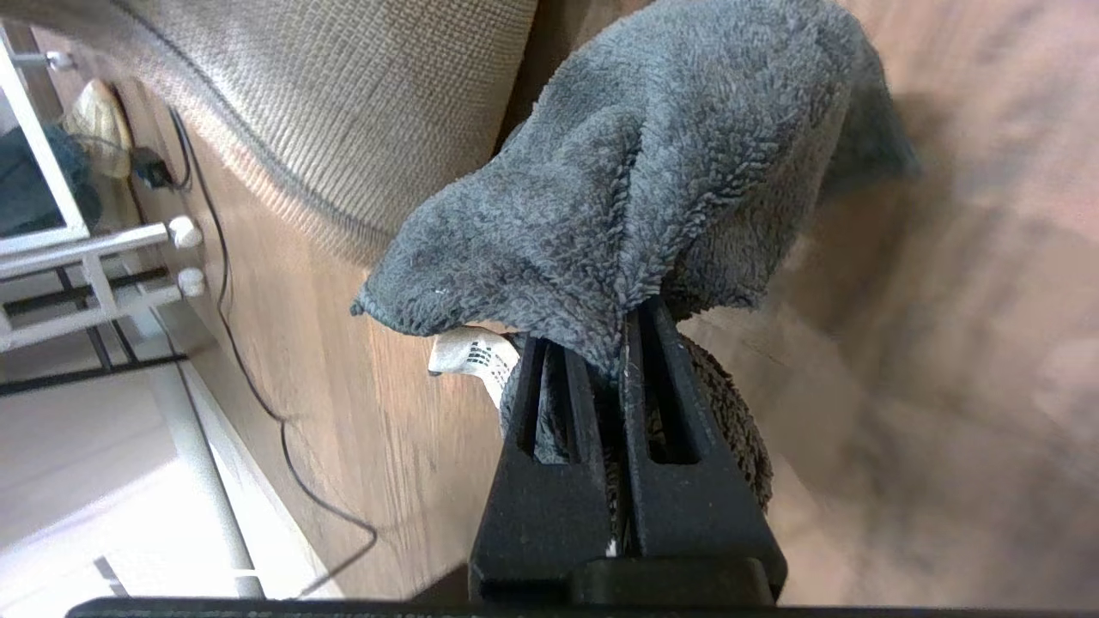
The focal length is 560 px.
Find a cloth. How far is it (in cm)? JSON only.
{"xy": [715, 117], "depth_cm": 11.2}
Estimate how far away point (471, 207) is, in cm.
12.0
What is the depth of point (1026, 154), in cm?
15.3
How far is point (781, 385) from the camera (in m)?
0.23
